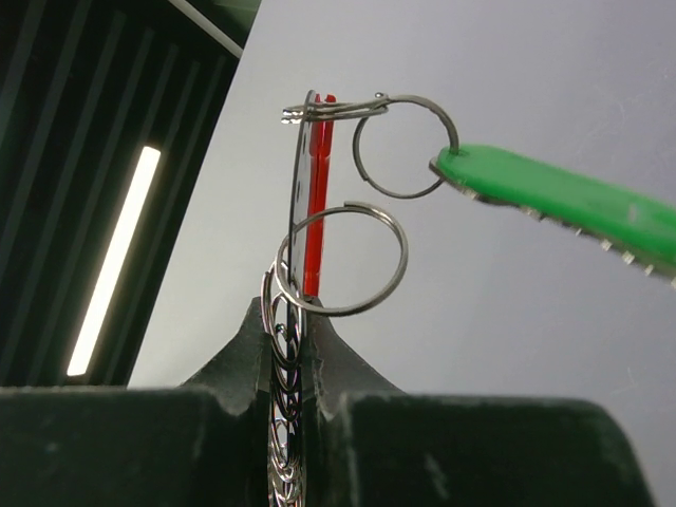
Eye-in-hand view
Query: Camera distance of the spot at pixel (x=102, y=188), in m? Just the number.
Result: 1.993
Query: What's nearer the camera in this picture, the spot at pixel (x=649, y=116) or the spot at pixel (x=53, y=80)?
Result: spot at pixel (x=649, y=116)
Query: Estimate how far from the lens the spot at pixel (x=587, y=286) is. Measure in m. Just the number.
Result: 0.586
